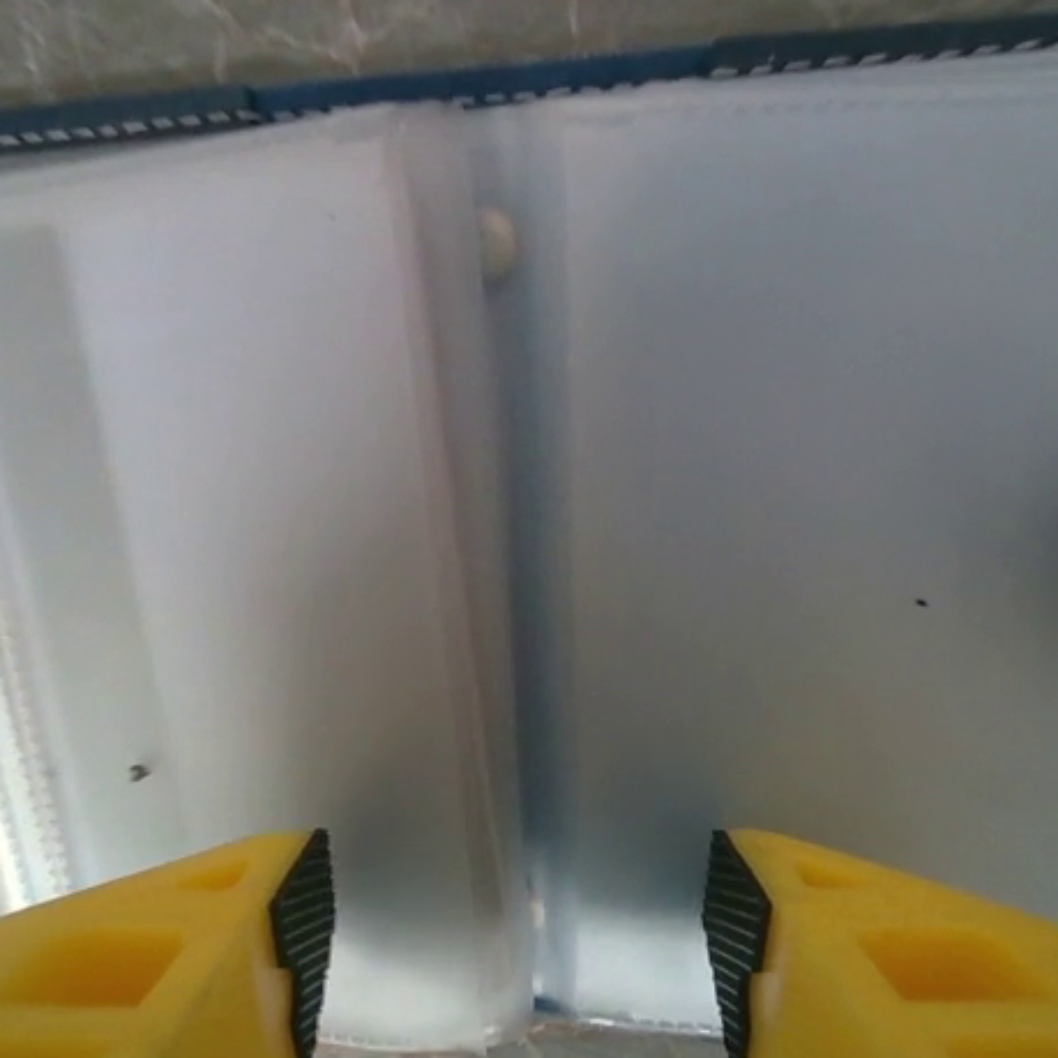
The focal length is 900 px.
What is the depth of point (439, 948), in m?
0.102
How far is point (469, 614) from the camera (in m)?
0.095
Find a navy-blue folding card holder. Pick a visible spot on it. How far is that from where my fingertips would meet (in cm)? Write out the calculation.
Where the fingertips would meet: pixel (520, 870), depth ≈ 9.3 cm
Navy-blue folding card holder: pixel (807, 448), depth ≈ 9.0 cm
Forward = object depth − fingertip depth = 9.0 − 9.3 = -0.3 cm
Right of the fingertips ≈ 2.9 cm
Down from the fingertips ≈ -4.4 cm
Straight-line distance = √(forward² + right² + down²) = √((-0.3)² + 2.9² + (-4.4)²) = 5.3 cm
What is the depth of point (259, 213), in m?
0.086
